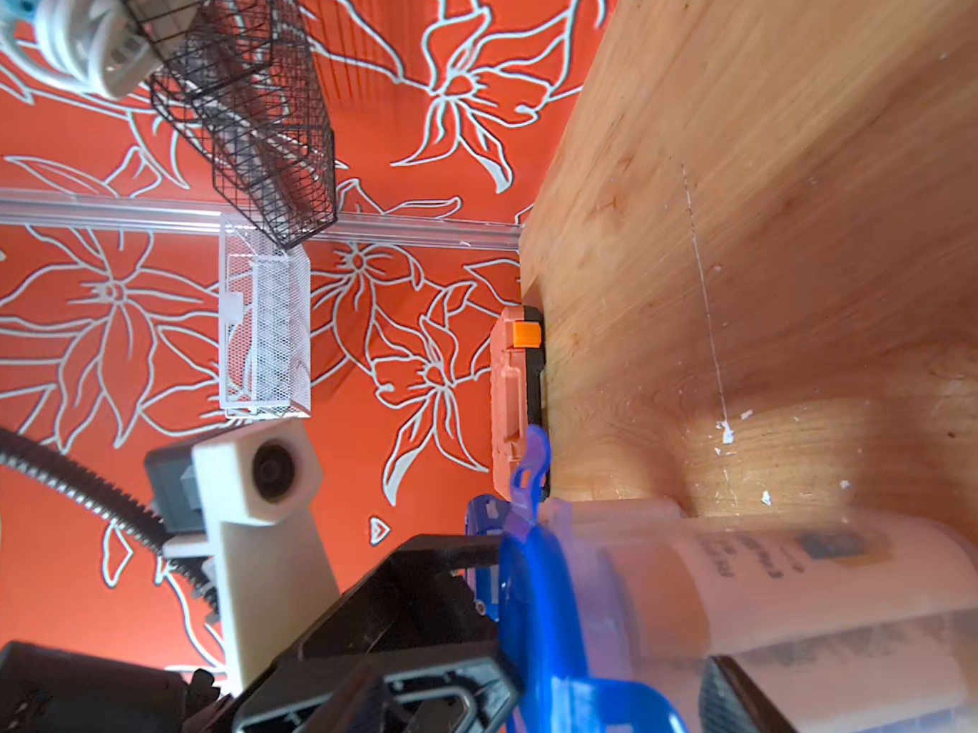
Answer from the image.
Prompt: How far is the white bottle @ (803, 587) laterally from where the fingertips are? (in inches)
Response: 2.8 in right

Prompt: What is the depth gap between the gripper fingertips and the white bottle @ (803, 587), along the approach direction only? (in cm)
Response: 3.8 cm

